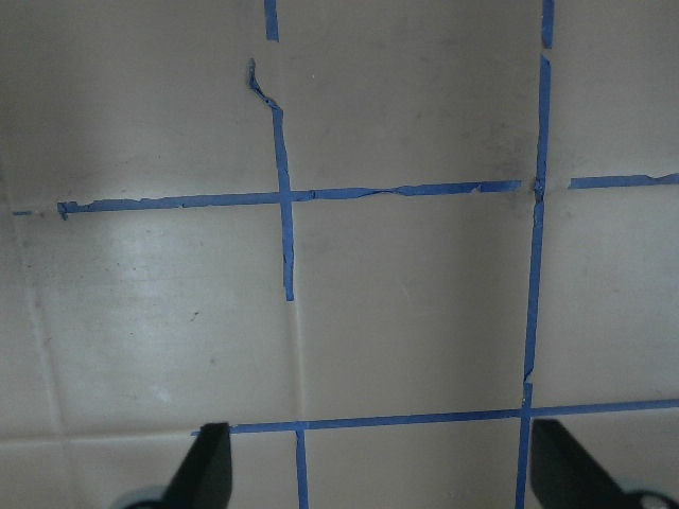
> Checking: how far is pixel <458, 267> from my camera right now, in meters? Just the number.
0.476
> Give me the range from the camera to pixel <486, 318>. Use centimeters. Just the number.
49.0
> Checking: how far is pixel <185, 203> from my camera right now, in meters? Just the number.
0.451
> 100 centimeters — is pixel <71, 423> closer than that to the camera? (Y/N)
Y
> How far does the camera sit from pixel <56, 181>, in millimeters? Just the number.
442
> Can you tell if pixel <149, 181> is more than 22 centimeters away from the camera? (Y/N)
Y
